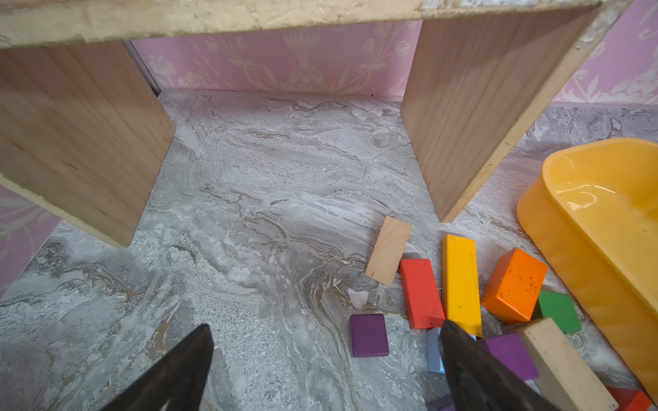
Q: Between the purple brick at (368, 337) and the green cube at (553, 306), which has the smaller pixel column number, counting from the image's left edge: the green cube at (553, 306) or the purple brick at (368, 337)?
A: the purple brick
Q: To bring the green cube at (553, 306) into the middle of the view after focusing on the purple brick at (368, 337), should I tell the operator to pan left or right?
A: right
